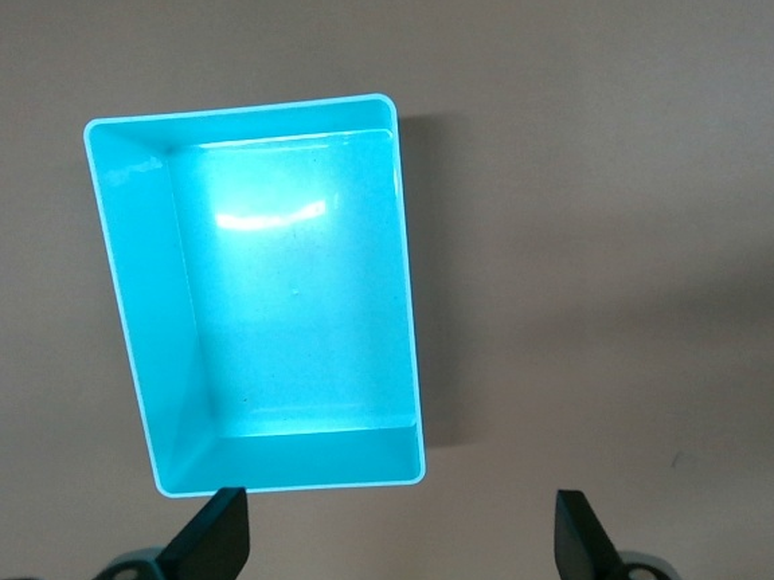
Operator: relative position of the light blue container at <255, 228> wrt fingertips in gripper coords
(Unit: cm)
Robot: left 16.5, up 12.3 and forward 35.7
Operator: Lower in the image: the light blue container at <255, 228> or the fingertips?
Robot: the fingertips
